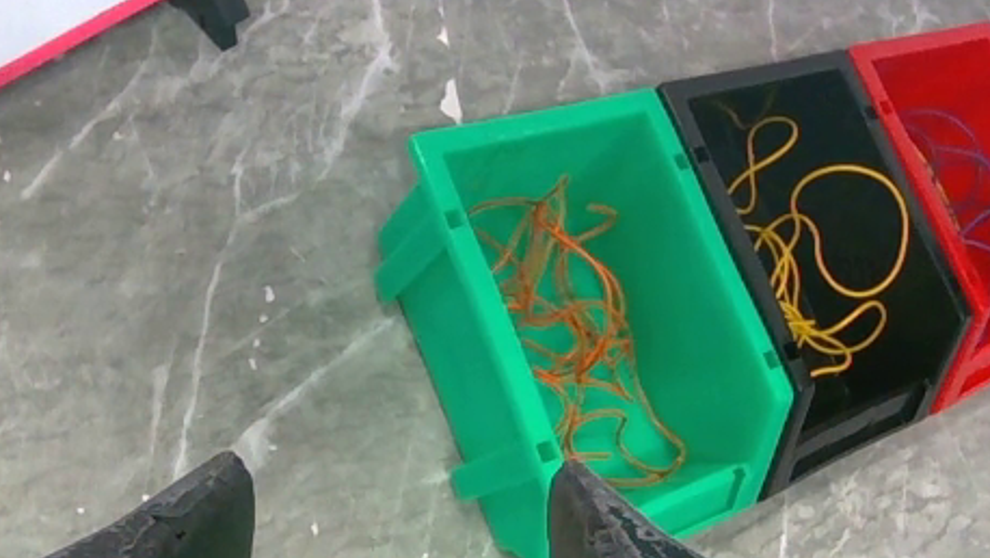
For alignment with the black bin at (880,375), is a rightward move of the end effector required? yes
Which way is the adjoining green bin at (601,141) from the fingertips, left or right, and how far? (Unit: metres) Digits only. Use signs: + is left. -0.073
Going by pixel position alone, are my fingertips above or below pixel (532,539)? above
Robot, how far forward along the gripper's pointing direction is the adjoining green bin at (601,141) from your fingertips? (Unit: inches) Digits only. 9.3
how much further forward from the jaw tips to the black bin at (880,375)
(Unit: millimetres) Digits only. 205
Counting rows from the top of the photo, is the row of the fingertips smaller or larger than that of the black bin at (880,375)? larger
